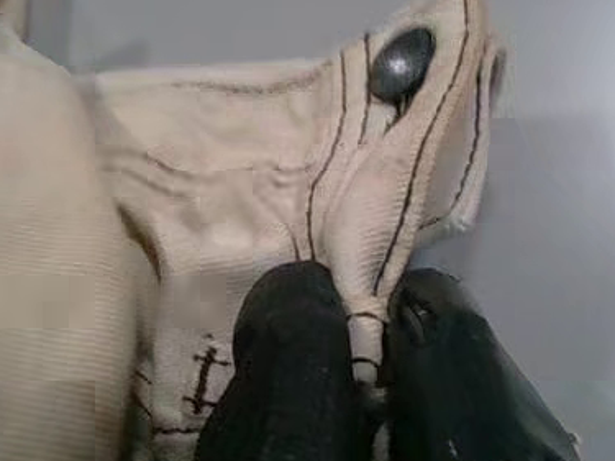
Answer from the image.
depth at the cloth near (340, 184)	11 cm
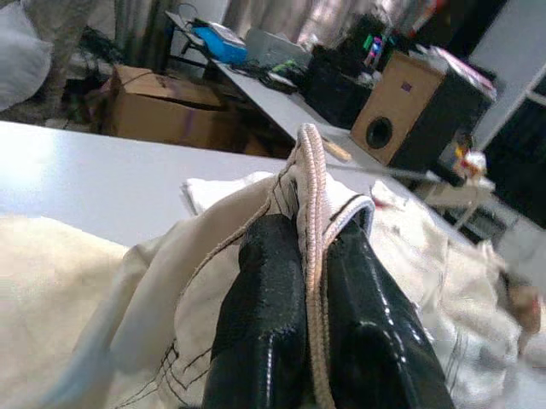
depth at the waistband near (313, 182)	8 cm
